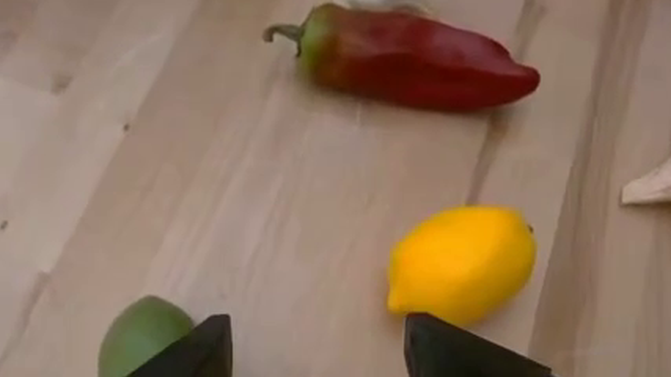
Sliding the green lime away from the red pepper seen at (398, 58)? Push it right or left, as the camera sees it?
A) left B) right
Answer: A
If the photo were rotated 90 degrees clockwise, would the lemon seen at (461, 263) appear above or below the green lime?
A) below B) above
Answer: A
A puck slides from the lemon horizontally toward the left border of the image. Will it go over the image's central vertical line?
A) yes B) no
Answer: A
